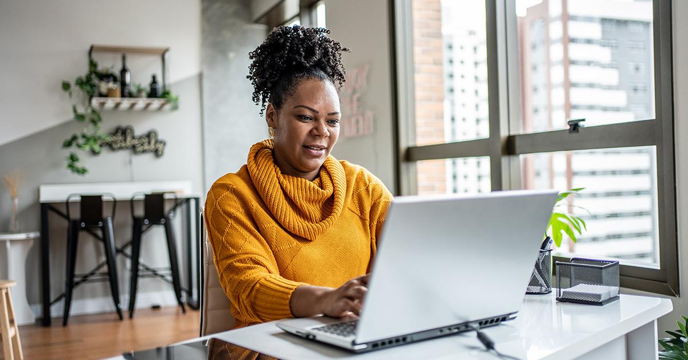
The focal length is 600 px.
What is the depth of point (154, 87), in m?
5.227
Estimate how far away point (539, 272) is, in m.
1.450
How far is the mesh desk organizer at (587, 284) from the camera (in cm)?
136.2
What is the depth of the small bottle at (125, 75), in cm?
517.6
